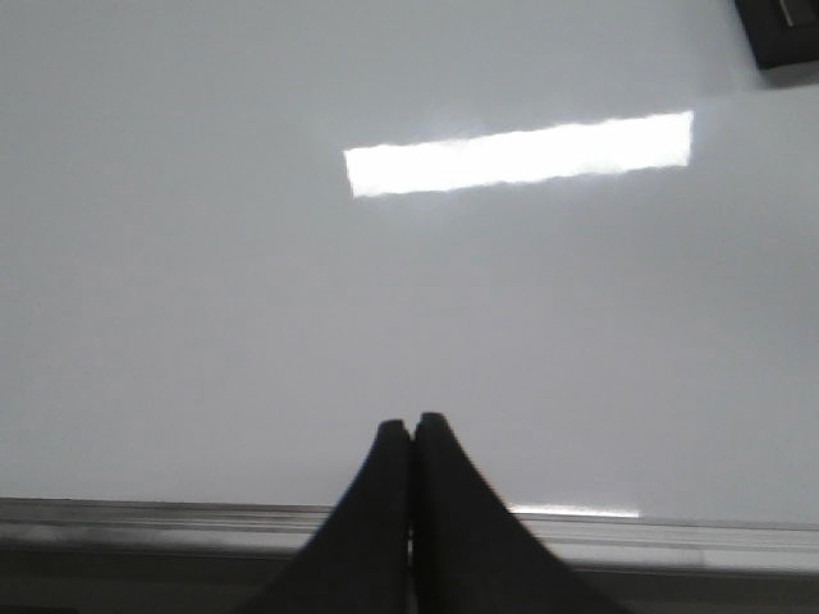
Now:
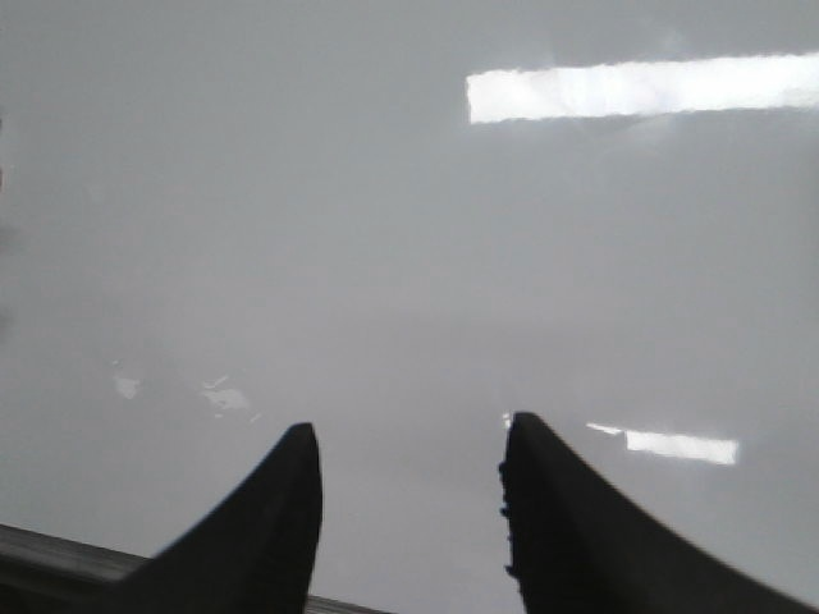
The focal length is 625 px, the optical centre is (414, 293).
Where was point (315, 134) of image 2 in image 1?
out of view
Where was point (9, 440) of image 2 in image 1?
out of view
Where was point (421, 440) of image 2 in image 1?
[263, 294]
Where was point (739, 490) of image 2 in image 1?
[638, 302]
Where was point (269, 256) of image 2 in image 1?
[67, 101]
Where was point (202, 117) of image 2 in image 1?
out of view
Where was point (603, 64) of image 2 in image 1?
out of view
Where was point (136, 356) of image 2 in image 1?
out of view
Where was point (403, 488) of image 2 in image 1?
[241, 354]
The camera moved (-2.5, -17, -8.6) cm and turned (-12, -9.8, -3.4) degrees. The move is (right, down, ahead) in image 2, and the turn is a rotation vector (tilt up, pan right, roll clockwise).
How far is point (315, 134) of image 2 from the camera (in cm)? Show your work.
In image 1: out of view, so can't triangulate
Estimated depth ~ 44.4 cm
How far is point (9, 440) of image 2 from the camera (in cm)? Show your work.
In image 1: out of view, so can't triangulate
Estimated depth ~ 47.3 cm
